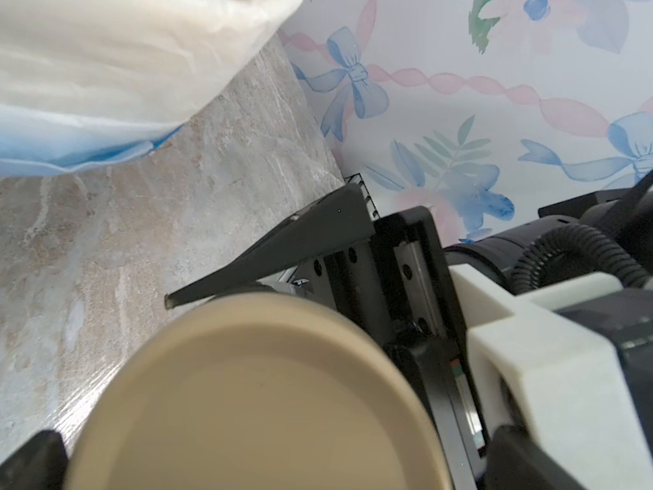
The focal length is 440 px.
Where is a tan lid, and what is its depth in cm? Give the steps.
Pixel: (257, 463)
Opposite edges: (79, 437), (436, 437)
Apparent size = 436 - 79 = 357 px
Actual size ≈ 6.7 cm
Distance = focal length × actual size / apparent size = 440 × 6.7 / 357 = 8.3 cm
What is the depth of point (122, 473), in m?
0.081
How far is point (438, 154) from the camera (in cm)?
68.7
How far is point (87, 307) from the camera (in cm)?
35.2
